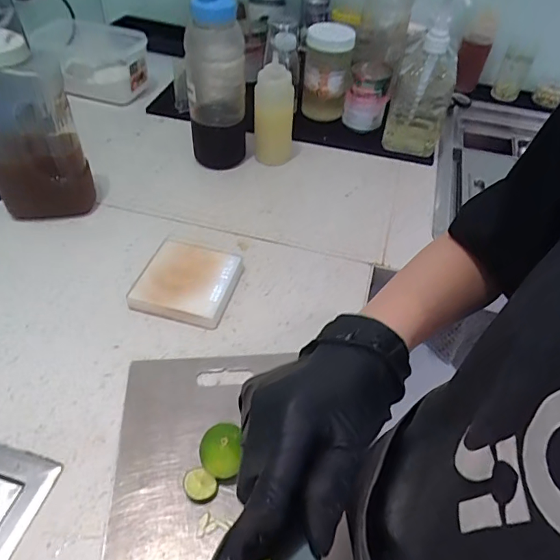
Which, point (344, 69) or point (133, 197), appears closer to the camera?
point (133, 197)

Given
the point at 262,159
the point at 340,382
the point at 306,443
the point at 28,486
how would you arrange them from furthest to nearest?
the point at 262,159 → the point at 28,486 → the point at 340,382 → the point at 306,443

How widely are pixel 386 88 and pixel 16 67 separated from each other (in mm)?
614

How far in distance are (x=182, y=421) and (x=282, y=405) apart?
31.7cm

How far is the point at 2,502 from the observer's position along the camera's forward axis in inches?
17.57

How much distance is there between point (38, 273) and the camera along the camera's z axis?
24.48 inches

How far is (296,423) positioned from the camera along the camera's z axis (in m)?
0.224

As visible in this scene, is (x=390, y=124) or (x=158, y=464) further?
(x=390, y=124)

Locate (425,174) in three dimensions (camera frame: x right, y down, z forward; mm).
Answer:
(260, -189, 832)

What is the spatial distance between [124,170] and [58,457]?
0.475m

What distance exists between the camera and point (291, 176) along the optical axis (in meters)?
0.825

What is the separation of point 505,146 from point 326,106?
416 millimetres

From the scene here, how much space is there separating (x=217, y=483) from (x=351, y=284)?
1.070 ft

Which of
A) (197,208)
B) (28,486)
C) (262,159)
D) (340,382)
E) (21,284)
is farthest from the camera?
(262,159)

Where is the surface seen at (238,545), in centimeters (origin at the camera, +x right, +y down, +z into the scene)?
(-1.7, 10.9, 19.1)

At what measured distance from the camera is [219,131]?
784 mm

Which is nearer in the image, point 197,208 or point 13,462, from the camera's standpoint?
point 13,462

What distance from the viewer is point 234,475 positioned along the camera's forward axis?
1.487ft

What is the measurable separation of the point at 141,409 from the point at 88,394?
0.065 m

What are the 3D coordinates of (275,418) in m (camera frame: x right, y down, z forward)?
(-0.002, 0.068, 0.228)

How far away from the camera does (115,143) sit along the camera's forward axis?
32.25 inches

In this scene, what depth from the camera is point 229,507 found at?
450 mm

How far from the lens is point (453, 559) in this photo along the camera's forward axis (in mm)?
289
